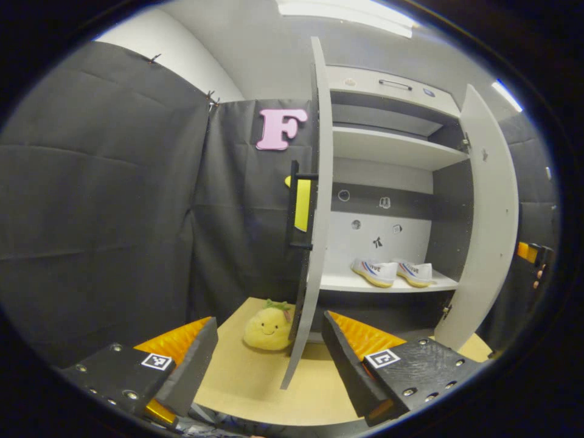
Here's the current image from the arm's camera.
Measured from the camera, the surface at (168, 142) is 31.9 inches away.
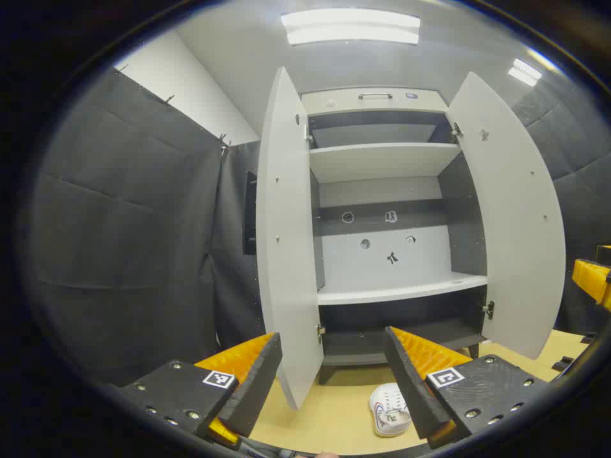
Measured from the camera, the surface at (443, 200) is 25.7 inches away.
